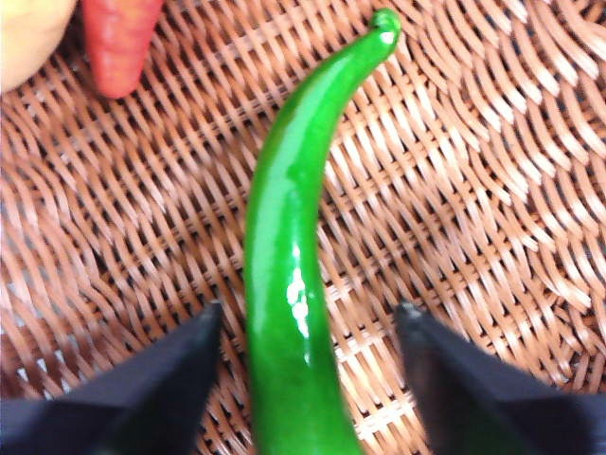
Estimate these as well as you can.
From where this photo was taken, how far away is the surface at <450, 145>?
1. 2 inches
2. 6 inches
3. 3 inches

2. 6 inches

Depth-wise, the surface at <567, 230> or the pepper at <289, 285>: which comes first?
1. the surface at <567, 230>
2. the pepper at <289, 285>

2. the pepper at <289, 285>

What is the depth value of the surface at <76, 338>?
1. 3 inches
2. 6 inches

2. 6 inches

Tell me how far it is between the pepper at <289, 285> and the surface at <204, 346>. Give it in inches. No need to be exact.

1 inch

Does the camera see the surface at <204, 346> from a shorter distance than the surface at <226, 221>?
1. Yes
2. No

1. Yes

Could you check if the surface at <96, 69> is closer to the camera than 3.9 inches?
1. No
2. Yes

1. No

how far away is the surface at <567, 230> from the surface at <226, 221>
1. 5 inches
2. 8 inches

1. 5 inches

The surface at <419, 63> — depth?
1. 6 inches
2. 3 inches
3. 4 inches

1. 6 inches

